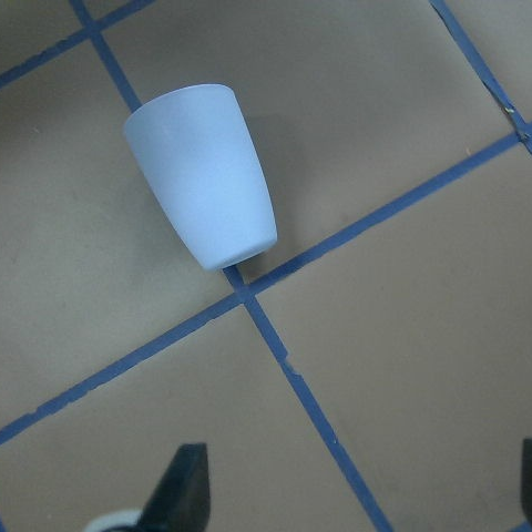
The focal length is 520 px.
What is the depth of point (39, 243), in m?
0.384
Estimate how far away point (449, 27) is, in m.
0.392
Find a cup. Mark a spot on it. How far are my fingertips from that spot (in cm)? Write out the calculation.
Where the fingertips would meet: pixel (361, 452), depth ≈ 16.0 cm
Cup: pixel (190, 141), depth ≈ 31.5 cm
Forward = object depth − fingertip depth = 31.5 − 16.0 = 15.5 cm
Right of the fingertips ≈ -9.4 cm
Down from the fingertips ≈ -13.5 cm
Straight-line distance = √(forward² + right² + down²) = √(15.5² + (-9.4)² + (-13.5)²) = 22.6 cm
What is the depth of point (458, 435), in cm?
36.3
